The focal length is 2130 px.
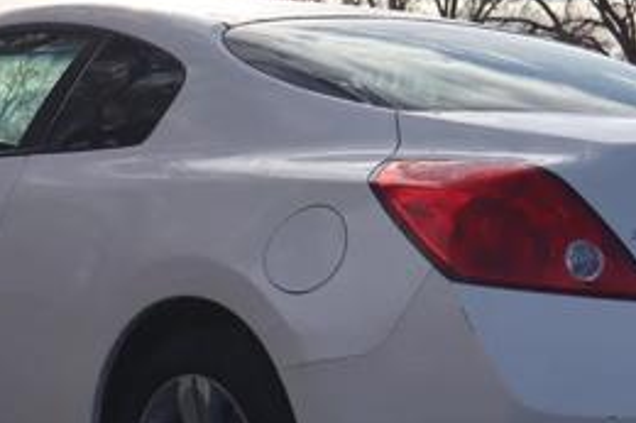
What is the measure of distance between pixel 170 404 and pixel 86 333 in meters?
0.33

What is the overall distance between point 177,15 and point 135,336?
0.94 meters

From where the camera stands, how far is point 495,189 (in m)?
4.54

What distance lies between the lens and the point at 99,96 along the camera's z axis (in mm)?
5651

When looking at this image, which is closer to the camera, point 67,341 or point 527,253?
point 527,253

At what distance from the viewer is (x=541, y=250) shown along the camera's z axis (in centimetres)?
449

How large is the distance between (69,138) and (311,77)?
2.43ft

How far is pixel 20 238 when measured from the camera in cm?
555

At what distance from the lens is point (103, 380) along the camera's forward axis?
523cm

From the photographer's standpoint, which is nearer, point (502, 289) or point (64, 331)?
point (502, 289)

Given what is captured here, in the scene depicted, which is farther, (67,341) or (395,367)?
(67,341)

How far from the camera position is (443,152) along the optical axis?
15.6 feet

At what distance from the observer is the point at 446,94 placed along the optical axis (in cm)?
524

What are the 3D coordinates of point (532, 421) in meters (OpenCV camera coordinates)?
(0.44, 0.43, 4.36)

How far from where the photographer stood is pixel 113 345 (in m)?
5.18

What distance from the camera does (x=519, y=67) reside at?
572 cm

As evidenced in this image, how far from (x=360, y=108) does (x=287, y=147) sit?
197 mm

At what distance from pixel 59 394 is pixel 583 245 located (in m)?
1.52

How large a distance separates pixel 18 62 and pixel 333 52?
102 centimetres

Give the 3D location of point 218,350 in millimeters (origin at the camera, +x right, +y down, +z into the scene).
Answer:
(-227, 320, 4888)

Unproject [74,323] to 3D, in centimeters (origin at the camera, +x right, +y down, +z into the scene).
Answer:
(-61, 28, 531)
